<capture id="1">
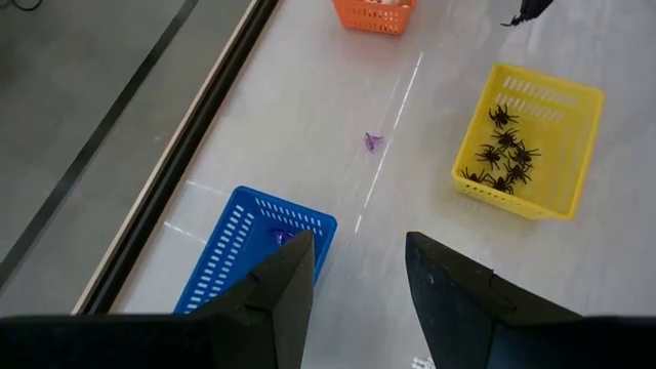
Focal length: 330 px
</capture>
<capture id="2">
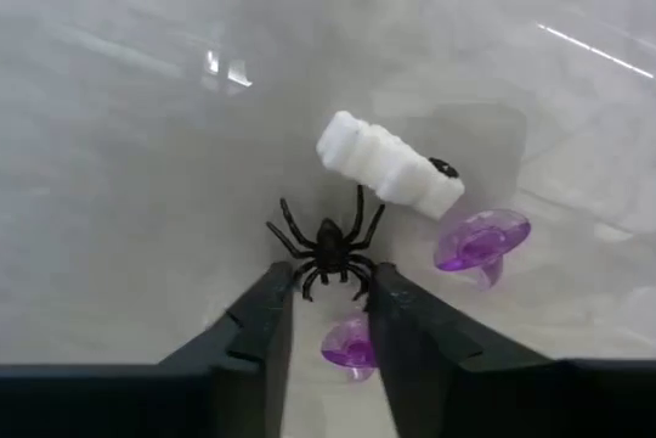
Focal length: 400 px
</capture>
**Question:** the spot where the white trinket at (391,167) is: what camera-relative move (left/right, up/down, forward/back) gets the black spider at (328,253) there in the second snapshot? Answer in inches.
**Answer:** Right by 0.4 in, up by 0.7 in, back by 0.7 in

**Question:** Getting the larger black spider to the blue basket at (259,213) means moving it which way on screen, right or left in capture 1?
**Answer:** Left

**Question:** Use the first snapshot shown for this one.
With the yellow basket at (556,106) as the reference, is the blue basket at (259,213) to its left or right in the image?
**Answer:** Left

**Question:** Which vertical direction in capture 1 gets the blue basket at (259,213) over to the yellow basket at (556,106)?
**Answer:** Up

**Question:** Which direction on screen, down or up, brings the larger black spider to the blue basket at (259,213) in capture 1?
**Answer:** Down

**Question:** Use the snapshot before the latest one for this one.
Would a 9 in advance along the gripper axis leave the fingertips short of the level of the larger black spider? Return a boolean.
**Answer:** True

